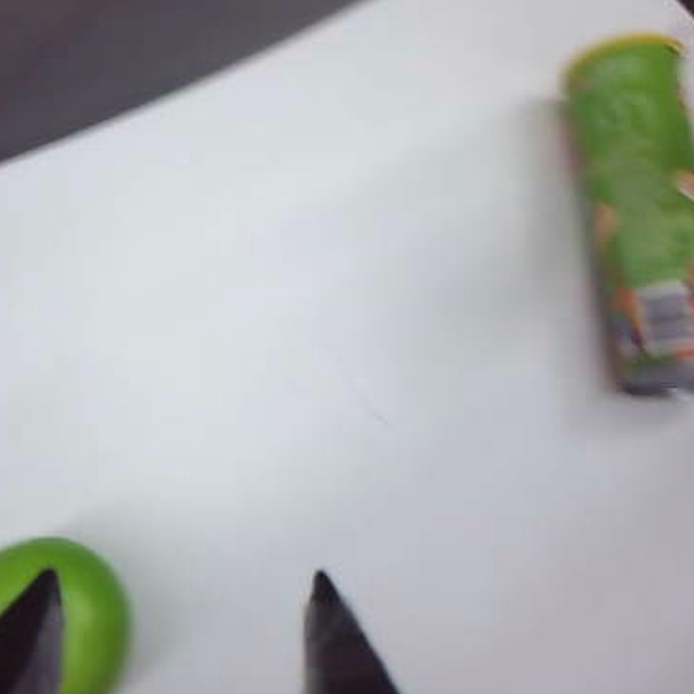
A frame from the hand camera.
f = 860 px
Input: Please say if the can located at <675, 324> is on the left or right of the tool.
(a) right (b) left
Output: a
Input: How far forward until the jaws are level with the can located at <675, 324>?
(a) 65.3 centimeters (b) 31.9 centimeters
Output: b
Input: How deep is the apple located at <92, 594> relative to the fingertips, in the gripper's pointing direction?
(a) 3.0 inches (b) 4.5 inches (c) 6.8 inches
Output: c
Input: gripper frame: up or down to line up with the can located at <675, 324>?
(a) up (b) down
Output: b
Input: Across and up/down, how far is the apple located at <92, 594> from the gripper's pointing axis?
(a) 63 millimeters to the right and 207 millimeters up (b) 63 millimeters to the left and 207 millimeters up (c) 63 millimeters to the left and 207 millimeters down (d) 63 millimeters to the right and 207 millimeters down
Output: c
